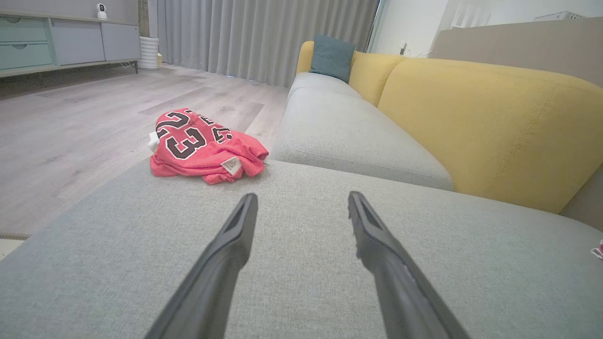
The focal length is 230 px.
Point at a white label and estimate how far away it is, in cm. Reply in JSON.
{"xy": [231, 164], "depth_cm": 35.5}
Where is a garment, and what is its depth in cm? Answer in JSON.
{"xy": [199, 144], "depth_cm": 40.5}
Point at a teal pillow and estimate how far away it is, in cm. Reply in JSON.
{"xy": [333, 51], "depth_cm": 253.9}
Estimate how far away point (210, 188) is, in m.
0.343
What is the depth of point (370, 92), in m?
1.782
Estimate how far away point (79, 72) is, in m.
2.149
